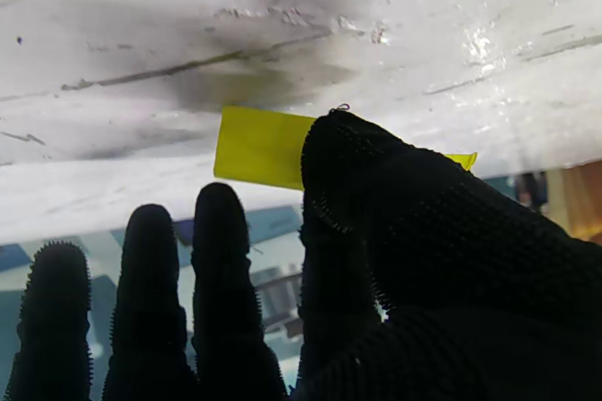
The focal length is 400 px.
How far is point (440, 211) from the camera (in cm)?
6.6
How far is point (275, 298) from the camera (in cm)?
62.5
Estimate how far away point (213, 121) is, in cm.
12.2
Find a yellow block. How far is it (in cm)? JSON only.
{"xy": [261, 135], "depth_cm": 11.0}
